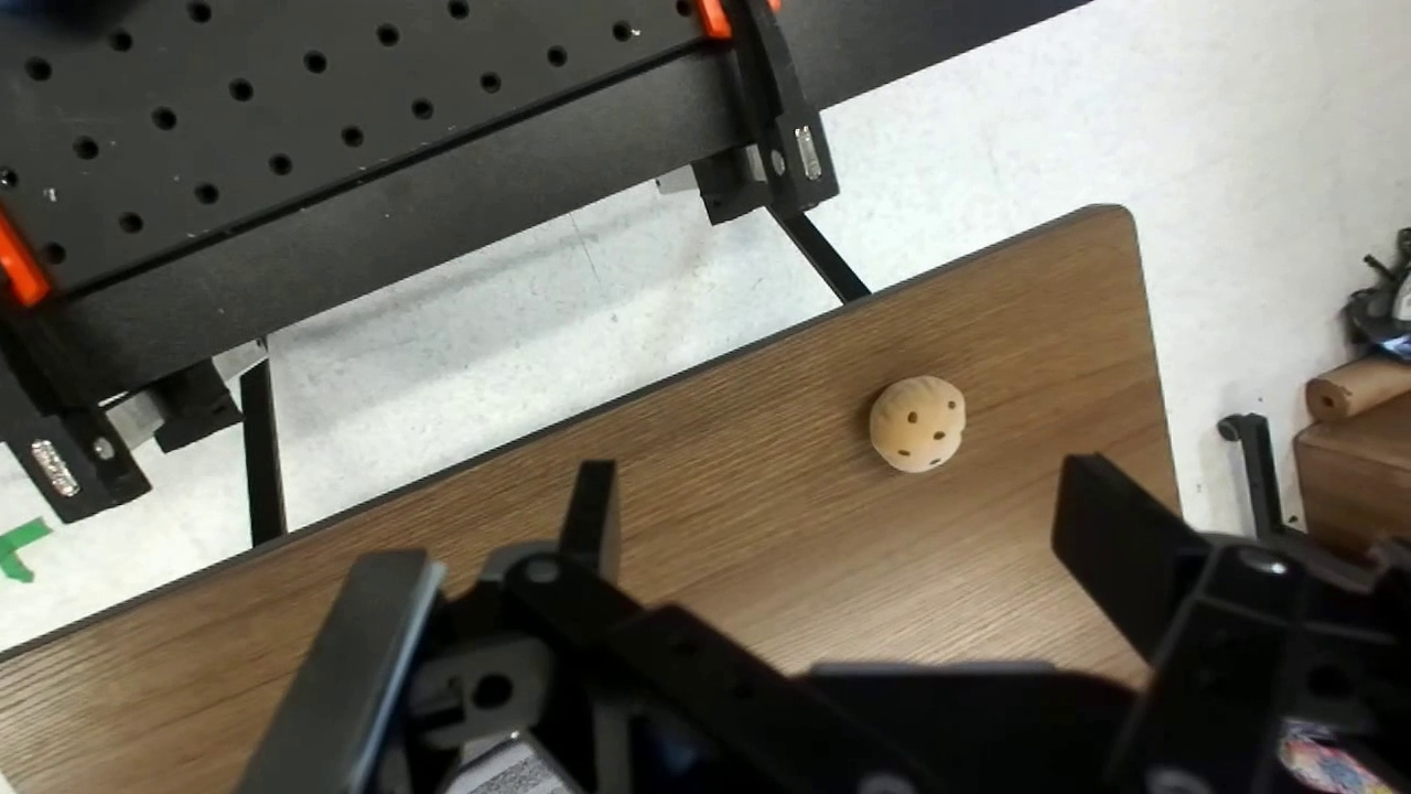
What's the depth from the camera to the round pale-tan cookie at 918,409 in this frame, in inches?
16.2 in or so.
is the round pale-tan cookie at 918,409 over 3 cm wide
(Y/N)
Y
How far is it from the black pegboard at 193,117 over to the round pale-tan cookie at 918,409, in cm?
approx 32.7 cm
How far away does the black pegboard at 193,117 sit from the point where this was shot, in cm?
Approximately 26.5 cm.
